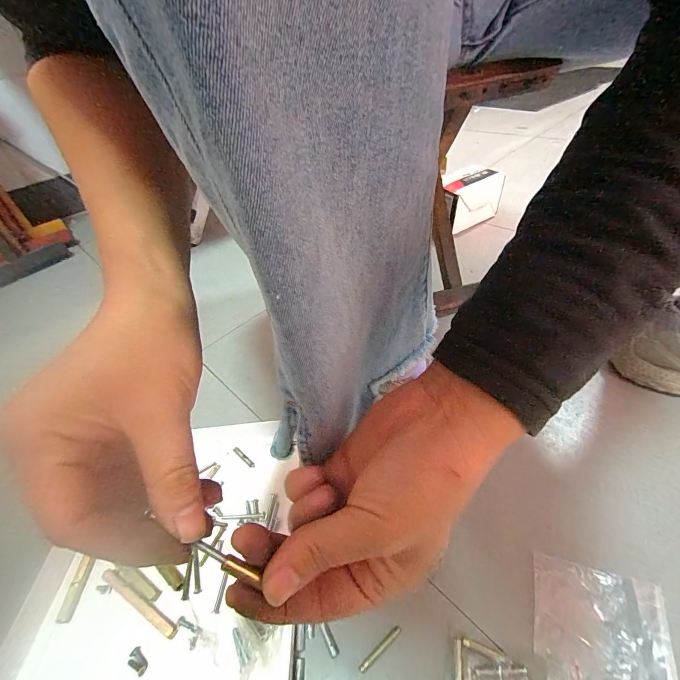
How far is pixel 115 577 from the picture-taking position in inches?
11.98

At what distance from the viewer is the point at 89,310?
82.0 centimetres

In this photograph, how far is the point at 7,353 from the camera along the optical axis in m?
0.659

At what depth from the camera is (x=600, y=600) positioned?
257mm

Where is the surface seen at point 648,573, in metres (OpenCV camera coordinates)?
(0.237, 0.179, 0.264)

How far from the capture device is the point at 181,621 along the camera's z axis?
27.8cm

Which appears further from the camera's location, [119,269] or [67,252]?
[67,252]

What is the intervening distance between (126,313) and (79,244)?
0.911 metres

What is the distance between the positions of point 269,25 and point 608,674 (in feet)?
1.358

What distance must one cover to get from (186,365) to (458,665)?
0.927 ft

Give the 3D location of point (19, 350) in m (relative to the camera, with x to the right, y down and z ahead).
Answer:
(-0.631, 0.022, 0.679)

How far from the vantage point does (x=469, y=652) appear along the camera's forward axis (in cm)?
24.6

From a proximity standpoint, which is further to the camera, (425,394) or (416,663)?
(416,663)

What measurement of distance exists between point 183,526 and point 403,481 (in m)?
0.086

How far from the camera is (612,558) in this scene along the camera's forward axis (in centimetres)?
27.3

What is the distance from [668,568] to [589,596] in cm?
6.9

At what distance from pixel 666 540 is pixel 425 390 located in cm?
29.8

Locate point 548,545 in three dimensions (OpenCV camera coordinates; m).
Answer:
(0.175, 0.172, 0.288)

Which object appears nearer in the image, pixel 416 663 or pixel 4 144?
pixel 416 663

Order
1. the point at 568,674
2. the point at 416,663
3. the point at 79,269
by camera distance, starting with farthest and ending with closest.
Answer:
the point at 79,269 > the point at 416,663 > the point at 568,674

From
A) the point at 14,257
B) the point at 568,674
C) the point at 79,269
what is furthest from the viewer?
the point at 79,269

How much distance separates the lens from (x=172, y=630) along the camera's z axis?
10.84 inches

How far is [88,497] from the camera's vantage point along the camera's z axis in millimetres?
117
